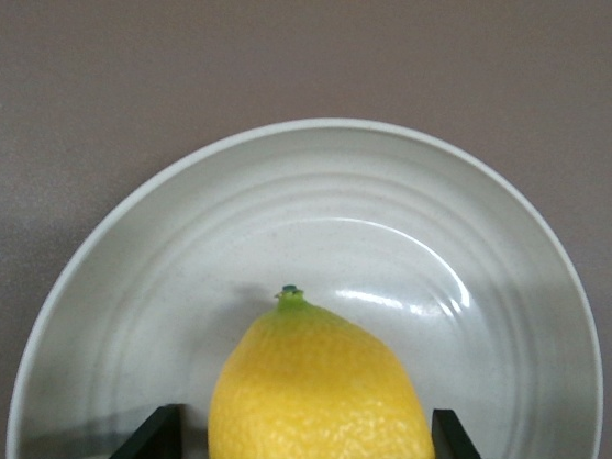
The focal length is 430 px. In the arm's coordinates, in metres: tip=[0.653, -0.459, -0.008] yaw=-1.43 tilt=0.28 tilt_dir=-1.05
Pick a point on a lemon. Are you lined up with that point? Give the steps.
Lemon: pixel (319, 428)
Spot straight below the gripper: (307, 429)
Offset right in the picture ≈ -0.010 m (measured in the arm's xy plane; from this camera angle, the point appears right of the landing spot)
Offset up in the picture ≈ 0.023 m
Picture right, in the arm's axes = (cos(yaw), sin(yaw)) = (cos(-1.43), sin(-1.43)) = (0.140, -0.990)
Picture up, in the arm's axes = (-sin(yaw), cos(yaw)) = (0.990, 0.140)
Move = offset right · picture right + offset up · picture up = -0.010 · (0.140, -0.990) + 0.023 · (0.990, 0.140) = (0.021, 0.013) m
Goal = tip + move = (0.653, -0.459) + (0.021, 0.013) = (0.674, -0.446) m
Length of the move = √(0.021² + 0.013²) = 0.025 m
Lined up (within 0.02 m)? 0.025 ≥ 0.02, so no
